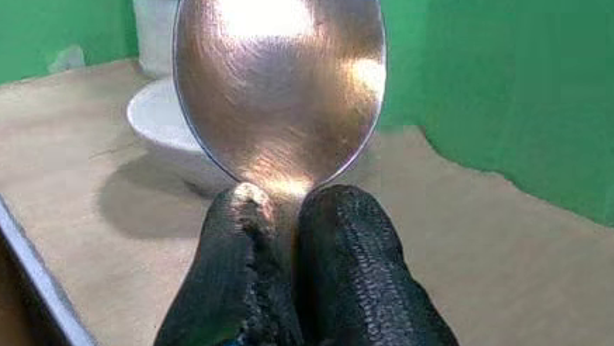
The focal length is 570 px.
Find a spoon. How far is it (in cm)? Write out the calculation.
Position in the image: (278, 33)
Endpoints: (174, 35), (384, 44)
Span in pixels = sqrt((384 - 174)**2 + (44 - 35)**2) = 210 px
Physical span ~ 4.3 cm
Depth = focal length * physical span / span in pixels = 570 * 4.3 / 210 = 11.7 cm
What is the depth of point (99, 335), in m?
0.305
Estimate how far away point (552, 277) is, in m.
0.334
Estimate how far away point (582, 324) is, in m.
0.301
